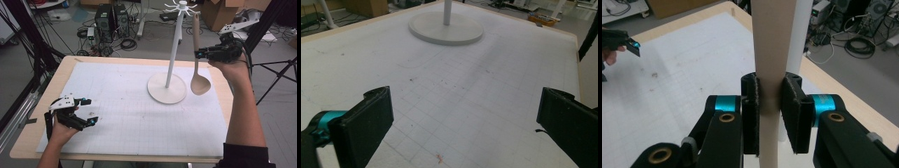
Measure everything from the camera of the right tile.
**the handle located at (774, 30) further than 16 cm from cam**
No

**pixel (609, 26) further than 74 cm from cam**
Yes

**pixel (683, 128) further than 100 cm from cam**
No

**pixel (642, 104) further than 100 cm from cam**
No

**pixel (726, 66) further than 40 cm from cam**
Yes

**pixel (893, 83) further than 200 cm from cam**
No

